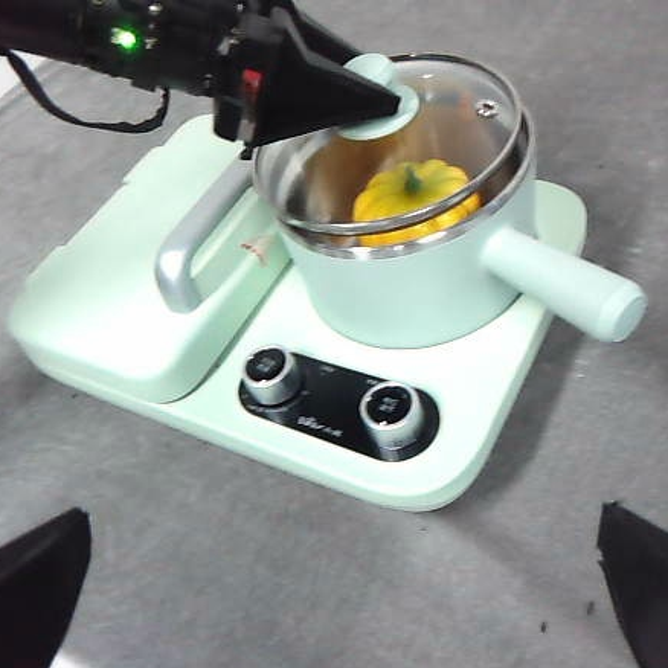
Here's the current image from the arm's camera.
Do the jaws appear to the left of the lid @ column 468, row 107?
[a] No
[b] Yes
Answer: b
Tell me if the small steamer @ column 423, row 292 is on the right or left side of the gripper as shown in the photo.
[a] right
[b] left
Answer: a
Down or up: in the picture, where is the small steamer @ column 423, row 292 compared with the lid @ column 468, row 107?
[a] up
[b] down
Answer: b
